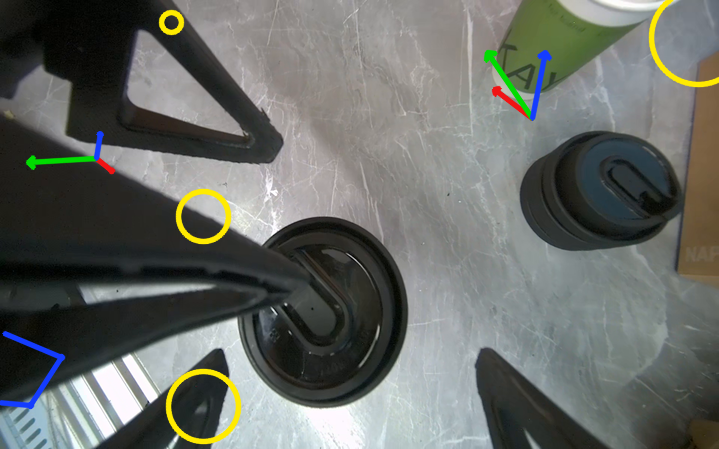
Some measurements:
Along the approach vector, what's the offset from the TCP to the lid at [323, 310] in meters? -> ~0.025 meters
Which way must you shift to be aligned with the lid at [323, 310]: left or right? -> left
